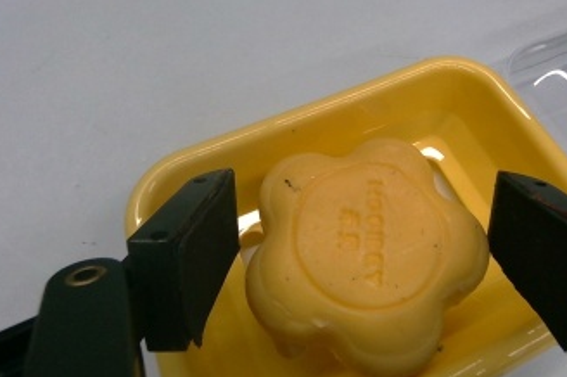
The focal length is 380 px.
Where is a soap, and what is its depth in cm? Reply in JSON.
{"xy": [370, 256], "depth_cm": 9.0}
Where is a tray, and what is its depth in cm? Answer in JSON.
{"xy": [441, 106], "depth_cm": 14.0}
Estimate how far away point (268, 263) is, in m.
0.091
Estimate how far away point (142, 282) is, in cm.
6.5
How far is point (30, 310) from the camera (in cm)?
12.7
